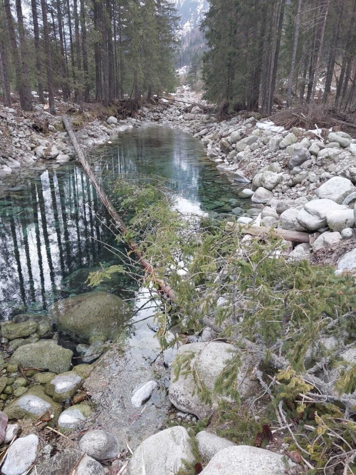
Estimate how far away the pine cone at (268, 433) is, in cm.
217.8
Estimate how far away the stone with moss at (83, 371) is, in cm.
369.1
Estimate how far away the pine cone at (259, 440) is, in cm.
214.3
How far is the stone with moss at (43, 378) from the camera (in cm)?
359.4
